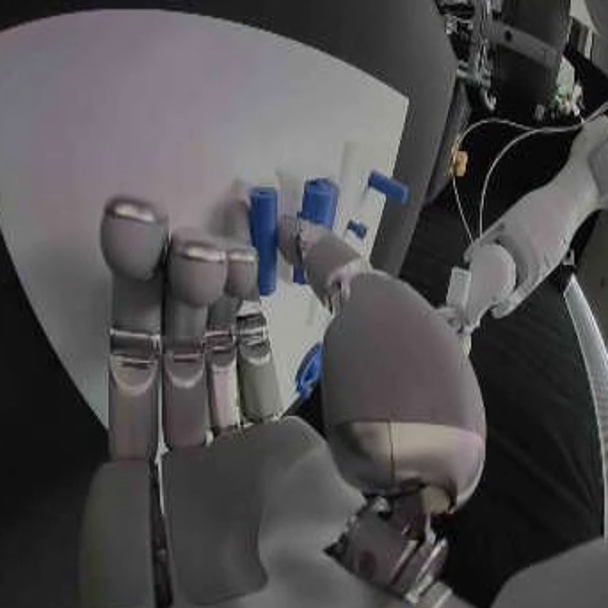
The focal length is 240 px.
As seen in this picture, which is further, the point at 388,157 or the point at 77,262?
the point at 388,157

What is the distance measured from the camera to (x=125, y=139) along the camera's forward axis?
0.220ft

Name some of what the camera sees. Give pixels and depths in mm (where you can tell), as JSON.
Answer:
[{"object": "blue rod", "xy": [265, 232]}, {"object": "blue cylinder", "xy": [319, 203], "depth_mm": 148}]

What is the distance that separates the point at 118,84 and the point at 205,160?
1.96 inches

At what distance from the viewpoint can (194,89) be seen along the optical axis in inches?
3.10

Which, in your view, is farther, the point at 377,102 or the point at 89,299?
the point at 377,102

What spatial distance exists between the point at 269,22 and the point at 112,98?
0.084 metres

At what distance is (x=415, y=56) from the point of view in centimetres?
22.9

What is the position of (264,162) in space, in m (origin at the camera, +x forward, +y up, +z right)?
(0.128, 0.066, -0.022)

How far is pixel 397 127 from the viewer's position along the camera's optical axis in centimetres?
26.3

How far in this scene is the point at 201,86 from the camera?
0.264 feet

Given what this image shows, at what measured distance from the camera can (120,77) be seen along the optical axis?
0.054 meters

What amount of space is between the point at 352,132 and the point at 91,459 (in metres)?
0.291

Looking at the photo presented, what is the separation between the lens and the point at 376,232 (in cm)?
36.0

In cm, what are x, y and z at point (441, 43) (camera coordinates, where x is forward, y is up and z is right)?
(28.8, 36.2, 26.0)

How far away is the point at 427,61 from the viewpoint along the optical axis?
0.873ft

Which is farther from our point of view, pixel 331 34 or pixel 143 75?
pixel 331 34

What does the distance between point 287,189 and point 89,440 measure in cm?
19.1
